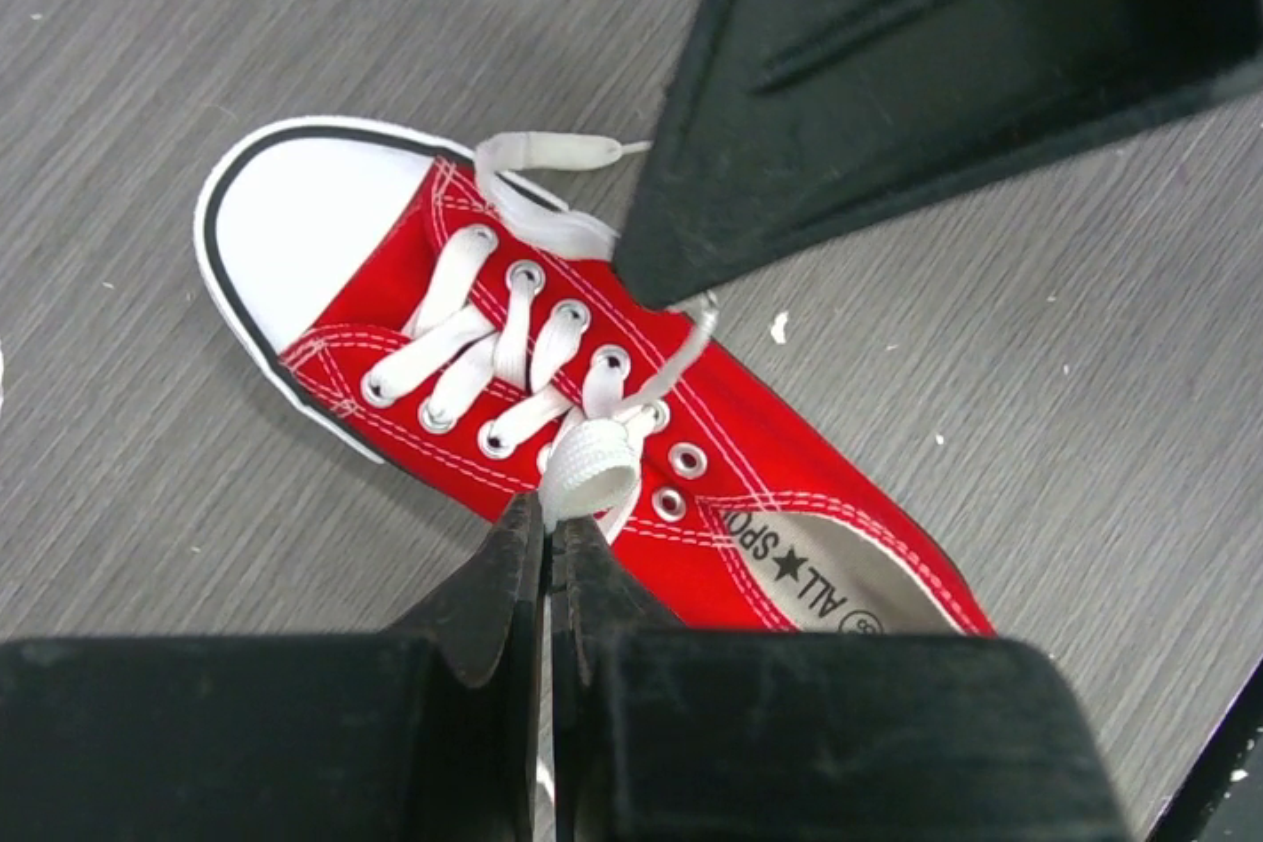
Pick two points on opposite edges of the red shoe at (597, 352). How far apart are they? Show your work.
Real size ≈ 19.8 cm
Edge pixels: (225, 158), (902, 512)
Apparent size = √((902 - 225)² + (512 - 158)²) = 764 px
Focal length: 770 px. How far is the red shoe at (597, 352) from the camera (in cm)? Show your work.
Depth = focal length · real size / apparent size = 770 · 19.8 / 764 = 20.0 cm
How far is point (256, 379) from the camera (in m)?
0.235
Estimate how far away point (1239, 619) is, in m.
0.249
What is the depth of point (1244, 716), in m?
0.247
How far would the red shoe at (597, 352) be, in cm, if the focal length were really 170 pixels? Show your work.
Depth = focal length · real size / apparent size = 170 · 19.8 / 764 = 4.4 cm
